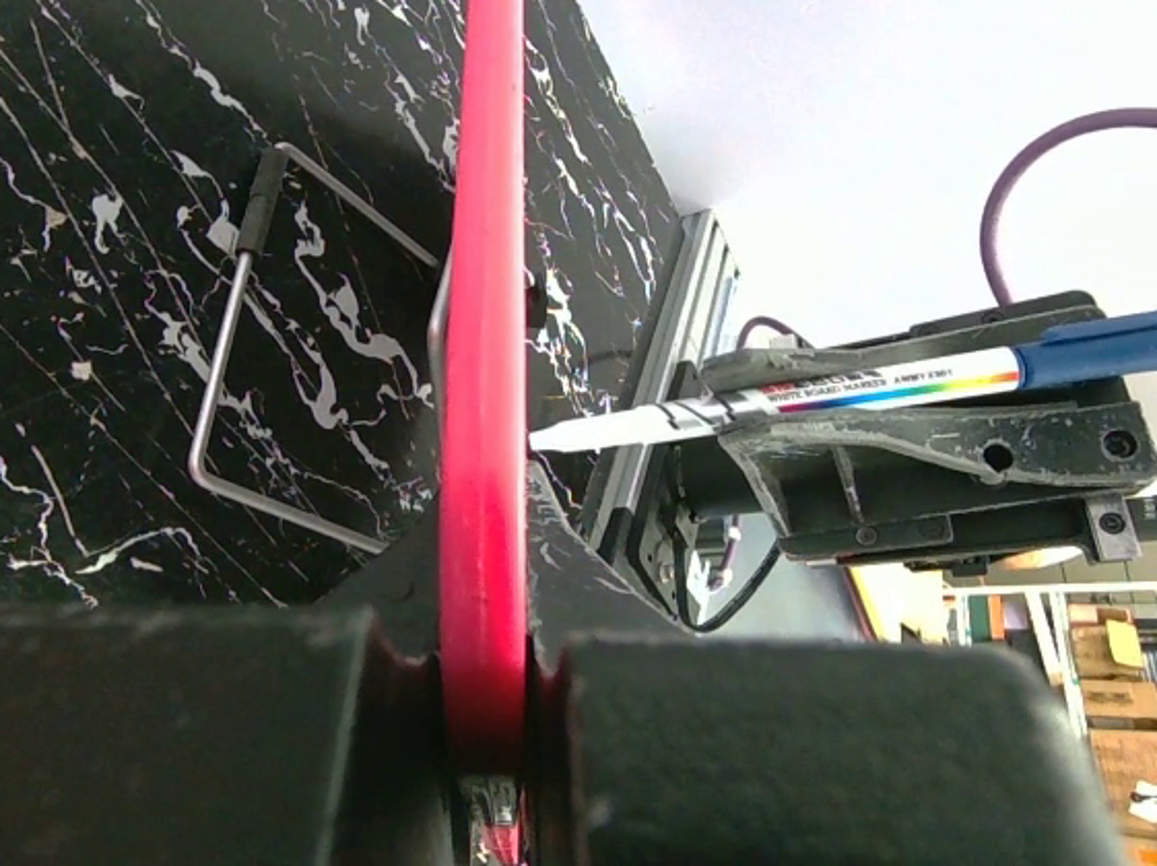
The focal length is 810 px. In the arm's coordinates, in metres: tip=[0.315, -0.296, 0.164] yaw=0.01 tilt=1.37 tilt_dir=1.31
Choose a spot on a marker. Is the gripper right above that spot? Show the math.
Marker: pixel (1100, 349)
Spot straight below the gripper: (73, 553)
Gap right in the image: about 0.114 m
Gap up in the image: about 0.042 m
Image right, in the arm's axes = (cos(yaw), sin(yaw)) = (cos(0.01), sin(0.01)) = (1.000, 0.010)
Image up, in the arm's axes = (-sin(yaw), cos(yaw)) = (-0.010, 1.000)
Move = gap right * image right + gap up * image up = 0.114 * (1.000, 0.010) + 0.042 * (-0.010, 1.000) = (0.114, 0.043) m
Goal = tip + move = (0.315, -0.296) + (0.114, 0.043) = (0.429, -0.253) m
Length of the move = sqrt(0.114^2 + 0.043^2) = 0.122 m
Lined up (within 0.02 m)? 0.122 >= 0.02, so no
